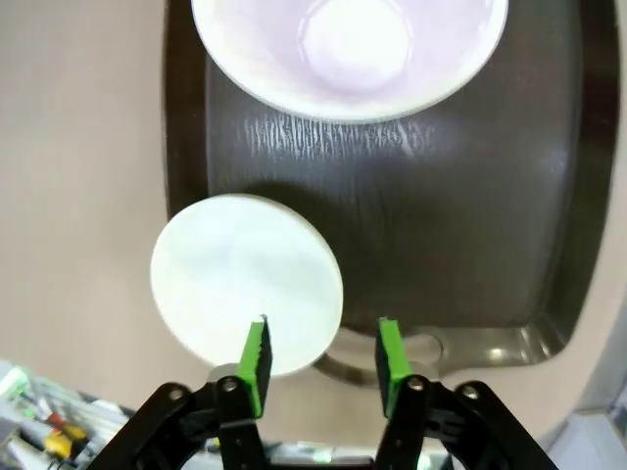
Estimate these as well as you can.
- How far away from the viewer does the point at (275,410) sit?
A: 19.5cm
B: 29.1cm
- B
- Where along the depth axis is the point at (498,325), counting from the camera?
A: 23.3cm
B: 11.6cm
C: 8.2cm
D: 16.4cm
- A
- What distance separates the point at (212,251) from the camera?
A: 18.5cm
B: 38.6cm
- A
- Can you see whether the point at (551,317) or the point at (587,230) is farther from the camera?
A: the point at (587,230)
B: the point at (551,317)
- B
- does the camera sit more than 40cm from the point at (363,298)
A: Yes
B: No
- B
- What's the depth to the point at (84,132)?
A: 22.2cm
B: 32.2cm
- A
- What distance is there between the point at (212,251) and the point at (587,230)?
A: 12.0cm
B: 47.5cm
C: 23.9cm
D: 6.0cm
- C
